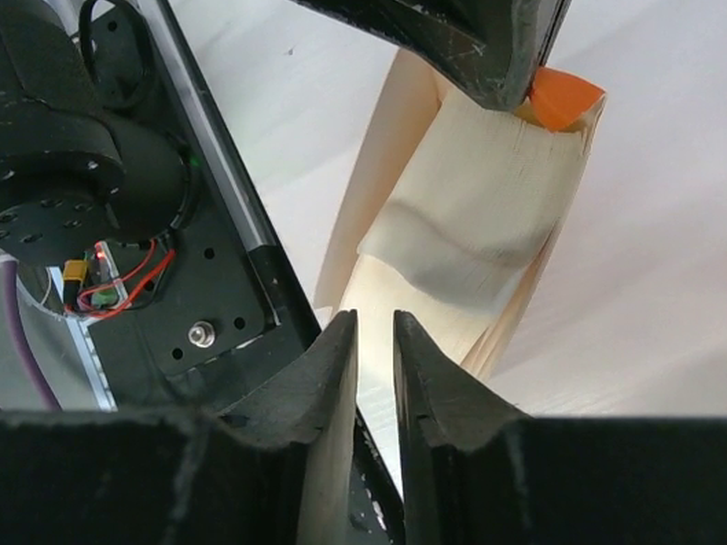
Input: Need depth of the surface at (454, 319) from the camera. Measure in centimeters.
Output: 16.2
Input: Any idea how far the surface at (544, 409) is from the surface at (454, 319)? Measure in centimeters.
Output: 12.0
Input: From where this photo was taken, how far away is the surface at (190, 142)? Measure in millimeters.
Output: 290
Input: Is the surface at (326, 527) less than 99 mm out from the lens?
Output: Yep.
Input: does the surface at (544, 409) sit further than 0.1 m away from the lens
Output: Yep.
